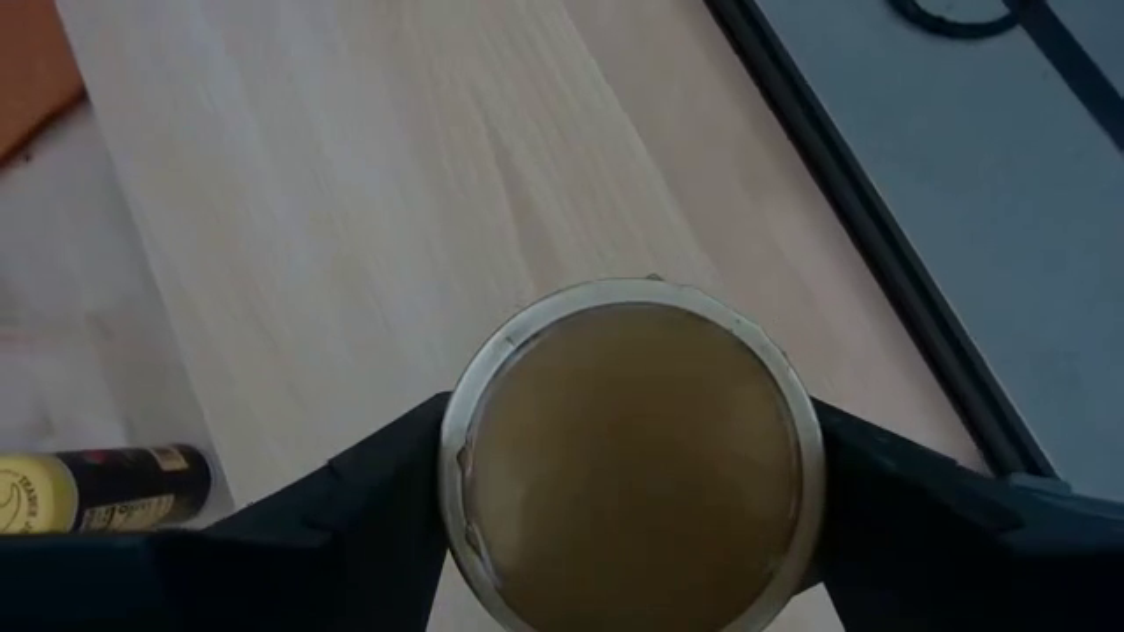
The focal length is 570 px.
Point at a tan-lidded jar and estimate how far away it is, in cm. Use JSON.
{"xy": [634, 448], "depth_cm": 8.6}
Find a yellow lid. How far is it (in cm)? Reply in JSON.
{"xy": [37, 481], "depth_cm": 25.5}
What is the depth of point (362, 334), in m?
0.218
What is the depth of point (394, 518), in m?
0.071
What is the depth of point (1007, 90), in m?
1.203
